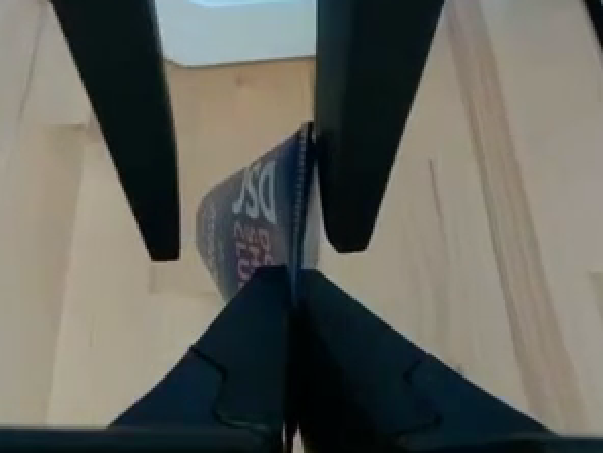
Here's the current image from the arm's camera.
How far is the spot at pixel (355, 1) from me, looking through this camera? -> 81 millimeters
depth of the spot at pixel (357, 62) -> 83 millimeters
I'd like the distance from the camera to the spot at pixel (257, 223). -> 126 millimeters
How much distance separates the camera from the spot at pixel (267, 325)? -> 83 millimeters
